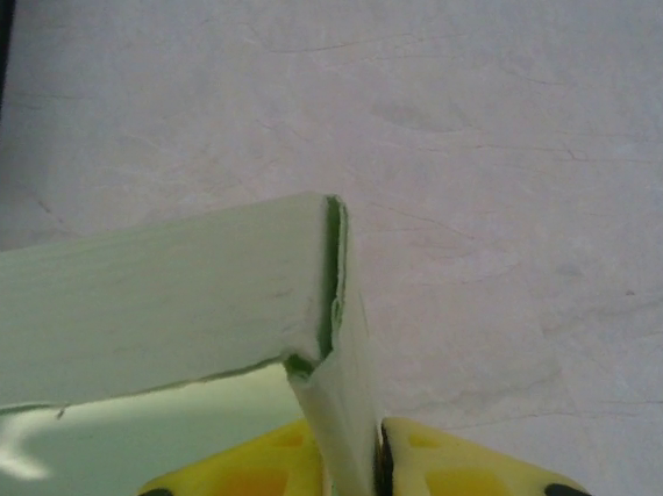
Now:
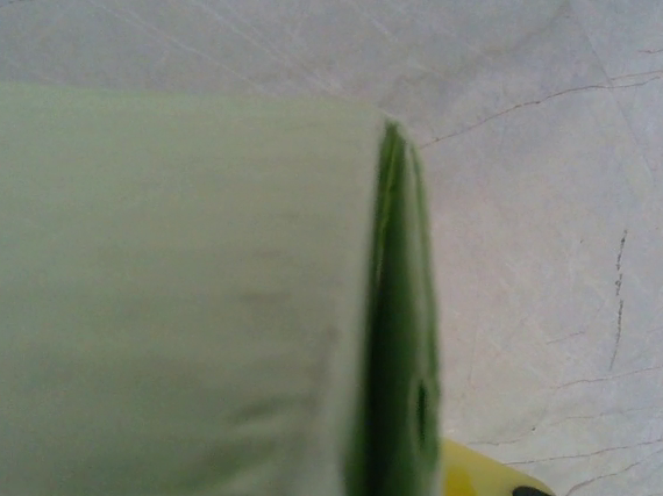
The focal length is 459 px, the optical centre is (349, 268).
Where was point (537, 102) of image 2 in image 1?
[535, 416]
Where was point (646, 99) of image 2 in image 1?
[598, 425]
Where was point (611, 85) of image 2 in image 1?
[578, 414]
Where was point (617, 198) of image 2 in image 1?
[575, 475]
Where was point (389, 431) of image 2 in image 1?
on the gripper
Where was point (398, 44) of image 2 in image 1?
[466, 375]
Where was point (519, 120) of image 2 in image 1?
[524, 423]
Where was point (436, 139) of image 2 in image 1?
[477, 424]
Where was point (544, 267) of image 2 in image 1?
out of view
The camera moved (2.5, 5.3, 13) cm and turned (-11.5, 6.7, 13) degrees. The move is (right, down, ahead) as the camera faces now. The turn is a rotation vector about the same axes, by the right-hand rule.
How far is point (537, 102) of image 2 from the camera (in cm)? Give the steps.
In image 1: (535, 416)
Lens distortion: small
Corrected for the turn = (535, 416) rotated by (11.5, -6.7, -13) degrees = (486, 280)
Parallax in y = 280 - 102 = 178 px
Pixels from centre = 280 - 268 = 12 px
Depth = (focal length * move down - pixels from centre * move ahead) / parallax = (459 * 5.3 - 12 * 13) / 178 = (2432.7 - 156) / 178 = 2276.7 / 178 = 12.8 cm
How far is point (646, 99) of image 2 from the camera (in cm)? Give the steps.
In image 1: (598, 425)
Lens distortion: small
Corrected for the turn = (598, 425) rotated by (11.5, -6.7, -13) degrees = (542, 274)
Parallax in y = 274 - 99 = 175 px
Pixels from centre = 274 - 268 = 6 px
Depth = (focal length * move down - pixels from centre * move ahead) / parallax = (459 * 5.3 - 6 * 13) / 175 = (2432.7 - 78) / 175 = 2354.7 / 175 = 13.5 cm
